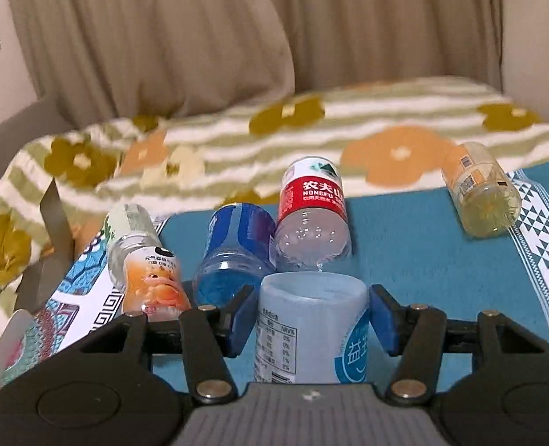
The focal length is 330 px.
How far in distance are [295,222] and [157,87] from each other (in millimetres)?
1454

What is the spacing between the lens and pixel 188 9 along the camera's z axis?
1.13m

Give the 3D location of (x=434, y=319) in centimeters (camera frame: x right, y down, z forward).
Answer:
(4.5, 2.8, 8.4)

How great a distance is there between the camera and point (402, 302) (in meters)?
0.24

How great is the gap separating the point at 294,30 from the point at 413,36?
499 mm

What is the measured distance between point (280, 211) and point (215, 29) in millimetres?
1198

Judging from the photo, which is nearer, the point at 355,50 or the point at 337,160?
the point at 337,160

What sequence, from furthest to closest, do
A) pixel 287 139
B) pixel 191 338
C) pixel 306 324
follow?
pixel 287 139 → pixel 306 324 → pixel 191 338

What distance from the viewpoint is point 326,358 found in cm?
11.5

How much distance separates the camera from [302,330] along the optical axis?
116 mm

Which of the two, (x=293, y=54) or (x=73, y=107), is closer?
(x=293, y=54)

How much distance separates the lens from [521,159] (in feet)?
1.86

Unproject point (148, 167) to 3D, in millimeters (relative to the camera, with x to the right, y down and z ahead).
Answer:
(-450, -192, 1108)

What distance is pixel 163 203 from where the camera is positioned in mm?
859

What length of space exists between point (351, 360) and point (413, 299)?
14.2cm

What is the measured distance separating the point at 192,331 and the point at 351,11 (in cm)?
138.9

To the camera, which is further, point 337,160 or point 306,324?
point 337,160

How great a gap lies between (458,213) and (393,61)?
3.959ft

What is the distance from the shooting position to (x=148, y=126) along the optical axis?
1464mm

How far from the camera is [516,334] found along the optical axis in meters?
0.07

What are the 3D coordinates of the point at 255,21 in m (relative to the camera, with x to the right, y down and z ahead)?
(-0.088, -0.747, 1.073)

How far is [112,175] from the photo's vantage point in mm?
1172

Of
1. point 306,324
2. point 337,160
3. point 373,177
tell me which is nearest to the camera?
point 306,324
